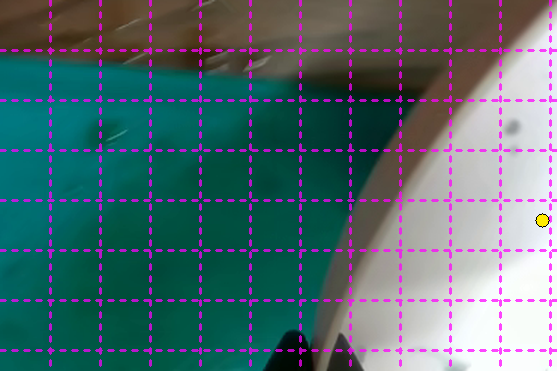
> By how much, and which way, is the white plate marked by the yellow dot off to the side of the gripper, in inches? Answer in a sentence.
Compared with the fingertips, the white plate marked by the yellow dot sits off to the side by 1.9 in right.
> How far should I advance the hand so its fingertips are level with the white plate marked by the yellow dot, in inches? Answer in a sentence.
The axial distance from the jaws to the white plate marked by the yellow dot is 0.6 in.
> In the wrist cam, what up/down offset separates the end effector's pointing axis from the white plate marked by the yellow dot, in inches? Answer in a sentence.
Aligning the fingers with the white plate marked by the yellow dot, as seen in the wrist camera, takes a vertical move of 0.9 in up.
